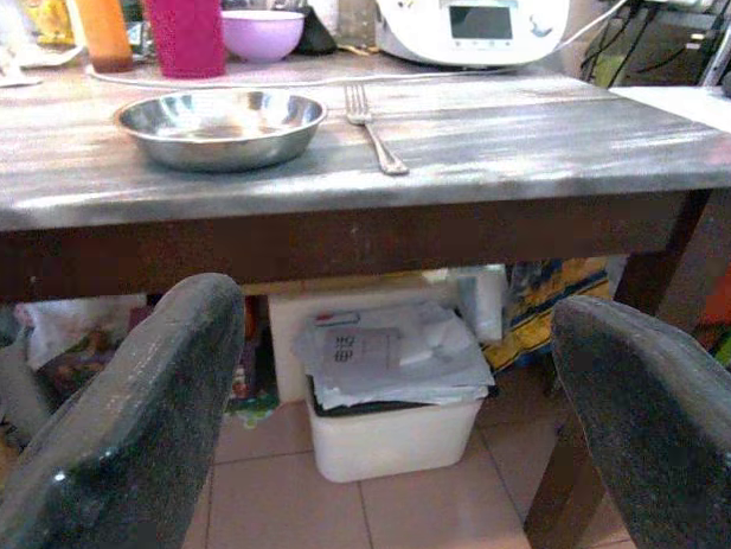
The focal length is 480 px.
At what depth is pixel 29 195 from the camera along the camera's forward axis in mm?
312

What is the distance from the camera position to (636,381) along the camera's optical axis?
0.07m

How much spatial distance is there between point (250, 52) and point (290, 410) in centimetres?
73.7

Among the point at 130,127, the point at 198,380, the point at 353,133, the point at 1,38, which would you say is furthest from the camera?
the point at 1,38

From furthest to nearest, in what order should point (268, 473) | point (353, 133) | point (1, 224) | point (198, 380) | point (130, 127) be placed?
1. point (268, 473)
2. point (353, 133)
3. point (130, 127)
4. point (1, 224)
5. point (198, 380)

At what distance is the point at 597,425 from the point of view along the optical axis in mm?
85

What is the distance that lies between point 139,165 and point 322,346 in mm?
558

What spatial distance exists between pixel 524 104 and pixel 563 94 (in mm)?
96

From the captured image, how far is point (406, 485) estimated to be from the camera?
0.93 meters

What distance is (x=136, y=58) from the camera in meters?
0.70

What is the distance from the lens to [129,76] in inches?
24.53

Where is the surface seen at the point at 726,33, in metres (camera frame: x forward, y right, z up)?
(0.695, 0.529, 0.352)

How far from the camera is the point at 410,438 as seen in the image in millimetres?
876

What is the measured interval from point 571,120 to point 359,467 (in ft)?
2.32

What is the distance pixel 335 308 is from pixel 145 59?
20.68 inches

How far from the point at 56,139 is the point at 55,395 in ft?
2.48

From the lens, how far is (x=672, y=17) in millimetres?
772

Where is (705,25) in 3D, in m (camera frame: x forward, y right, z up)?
(0.724, 0.519, 0.380)

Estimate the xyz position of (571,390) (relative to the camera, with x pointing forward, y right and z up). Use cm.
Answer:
(9.5, 4.1, -2.3)

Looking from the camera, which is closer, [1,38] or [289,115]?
[289,115]

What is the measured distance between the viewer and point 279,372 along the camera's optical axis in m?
1.02

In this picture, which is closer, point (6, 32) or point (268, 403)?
point (6, 32)

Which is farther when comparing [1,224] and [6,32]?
[6,32]
